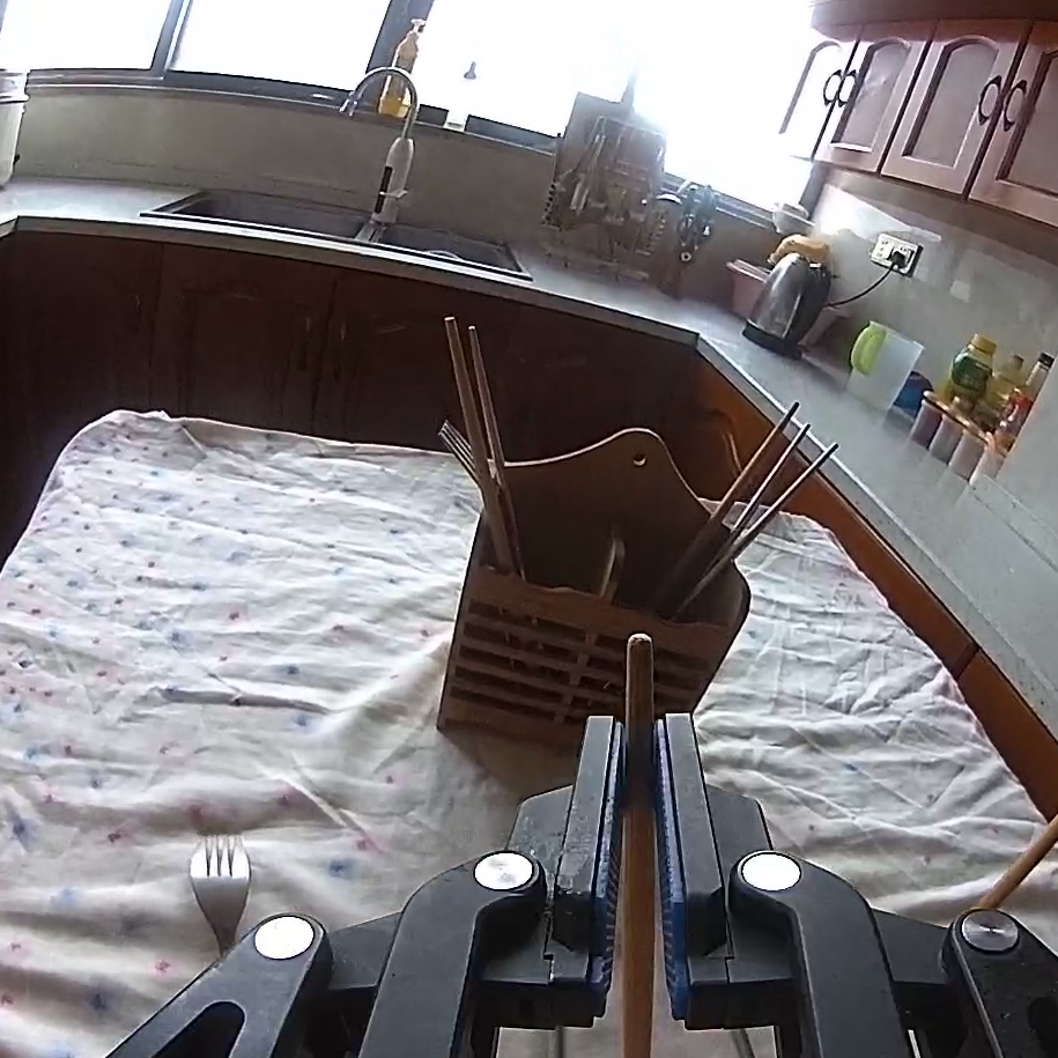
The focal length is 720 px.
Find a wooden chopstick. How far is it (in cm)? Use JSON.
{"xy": [1021, 867], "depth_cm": 20.3}
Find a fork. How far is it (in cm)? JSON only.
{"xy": [217, 867], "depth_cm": 26.6}
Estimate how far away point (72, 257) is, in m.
0.947
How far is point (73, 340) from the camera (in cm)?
103.5
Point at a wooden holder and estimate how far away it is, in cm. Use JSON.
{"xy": [539, 659], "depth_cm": 38.3}
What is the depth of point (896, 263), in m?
1.668
